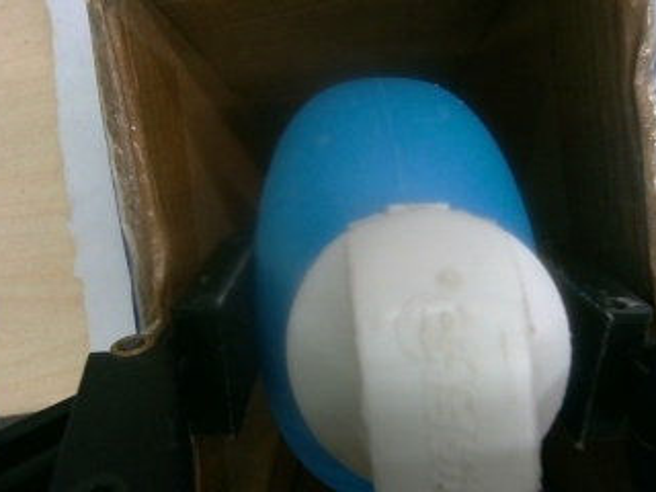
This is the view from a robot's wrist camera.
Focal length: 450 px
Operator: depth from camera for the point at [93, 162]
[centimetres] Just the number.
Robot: 26.1
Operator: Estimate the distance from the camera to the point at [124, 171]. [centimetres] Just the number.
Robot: 8.6
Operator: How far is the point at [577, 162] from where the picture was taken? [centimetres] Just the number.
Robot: 9.8
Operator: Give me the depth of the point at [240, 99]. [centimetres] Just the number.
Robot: 16.1
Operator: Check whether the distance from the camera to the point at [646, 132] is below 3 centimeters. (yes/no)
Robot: no
